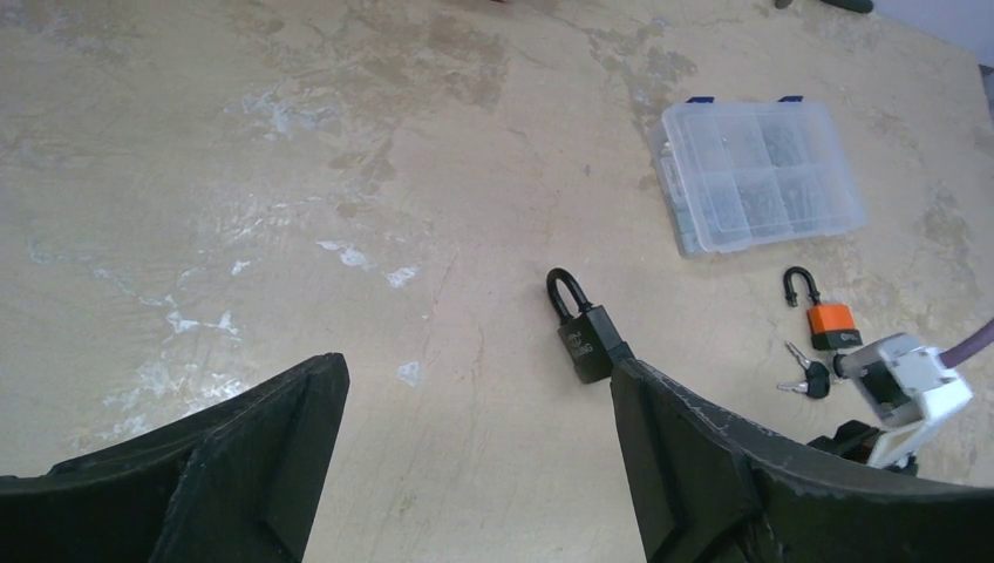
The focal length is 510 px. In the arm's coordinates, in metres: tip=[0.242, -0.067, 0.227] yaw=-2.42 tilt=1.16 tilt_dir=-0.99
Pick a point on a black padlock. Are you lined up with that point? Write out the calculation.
Black padlock: at (594, 345)
Where the gripper would land, going straight down: (392, 408)
Error right in the picture ≈ 0.132 m
Error up in the picture ≈ 0.044 m
Picture right, in the arm's axes = (cos(yaw), sin(yaw)) = (cos(-2.42), sin(-2.42)) = (-0.751, -0.661)
Picture up, in the arm's axes = (-sin(yaw), cos(yaw)) = (0.661, -0.751)
Move = error right × picture right + error up × picture up = 0.132 × (-0.751, -0.661) + 0.044 × (0.661, -0.751) = (-0.070, -0.120) m
Goal = tip + move = (0.242, -0.067) + (-0.070, -0.120) = (0.172, -0.187) m
Length of the move = √((-0.070)² + (-0.120)²) = 0.139 m
Lined up (within 0.02 m)? 0.139 ≥ 0.02, so no
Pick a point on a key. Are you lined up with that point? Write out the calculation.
Key: at (816, 384)
Where the gripper would land, going straight down: (392, 408)
Error right in the picture ≈ 0.386 m
Error up in the picture ≈ 0.031 m
Picture right, in the arm's axes = (cos(yaw), sin(yaw)) = (cos(-2.42), sin(-2.42)) = (-0.751, -0.661)
Picture up, in the arm's axes = (-sin(yaw), cos(yaw)) = (0.661, -0.751)
Move = error right × picture right + error up × picture up = 0.386 × (-0.751, -0.661) + 0.031 × (0.661, -0.751) = (-0.269, -0.278) m
Goal = tip + move = (0.242, -0.067) + (-0.269, -0.278) = (-0.027, -0.345) m
Length of the move = √((-0.269)² + (-0.278)²) = 0.387 m
Lined up (within 0.02 m)? 0.387 ≥ 0.02, so no
